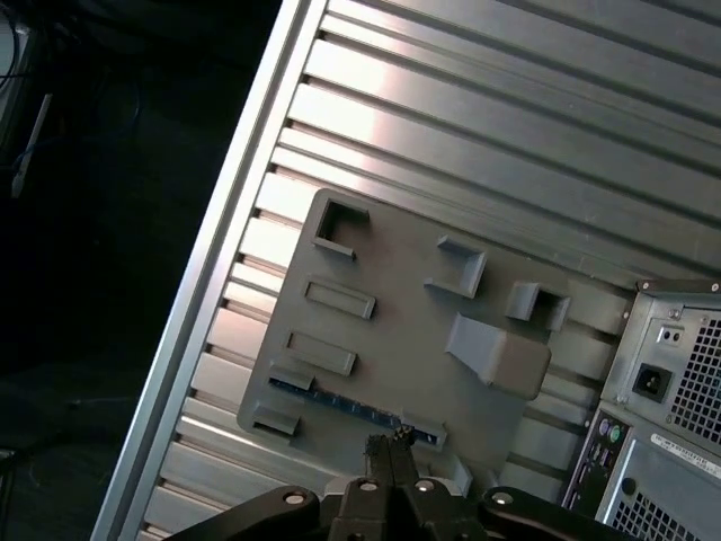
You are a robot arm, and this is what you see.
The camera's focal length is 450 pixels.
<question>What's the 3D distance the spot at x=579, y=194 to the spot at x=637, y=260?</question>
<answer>0.072m</answer>
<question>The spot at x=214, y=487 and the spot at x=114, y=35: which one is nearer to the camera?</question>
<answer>The spot at x=214, y=487</answer>
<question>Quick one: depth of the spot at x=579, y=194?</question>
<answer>0.366m</answer>
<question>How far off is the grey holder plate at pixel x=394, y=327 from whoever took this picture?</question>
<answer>0.361m</answer>
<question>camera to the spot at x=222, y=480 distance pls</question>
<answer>0.368m</answer>
